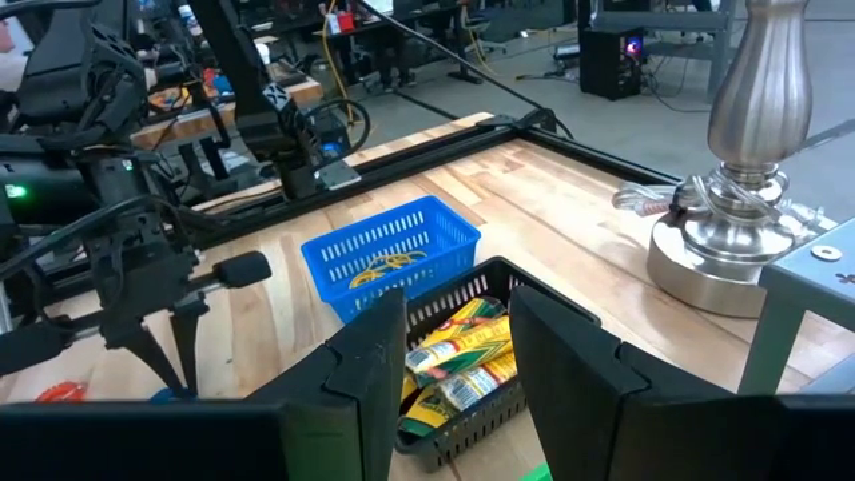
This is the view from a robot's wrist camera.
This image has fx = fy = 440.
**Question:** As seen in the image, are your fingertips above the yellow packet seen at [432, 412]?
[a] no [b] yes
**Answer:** b

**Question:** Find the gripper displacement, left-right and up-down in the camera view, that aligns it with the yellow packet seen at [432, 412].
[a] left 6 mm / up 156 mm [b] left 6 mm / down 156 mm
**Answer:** b

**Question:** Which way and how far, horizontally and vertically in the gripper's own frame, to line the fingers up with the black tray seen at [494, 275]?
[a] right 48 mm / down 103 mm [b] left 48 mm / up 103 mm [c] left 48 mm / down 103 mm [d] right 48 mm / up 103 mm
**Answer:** a

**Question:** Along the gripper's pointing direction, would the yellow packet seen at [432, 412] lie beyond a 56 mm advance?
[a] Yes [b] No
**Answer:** a

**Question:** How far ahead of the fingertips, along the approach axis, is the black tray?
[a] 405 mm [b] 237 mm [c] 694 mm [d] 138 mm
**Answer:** b

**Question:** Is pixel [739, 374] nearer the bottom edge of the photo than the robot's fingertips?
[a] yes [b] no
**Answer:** a

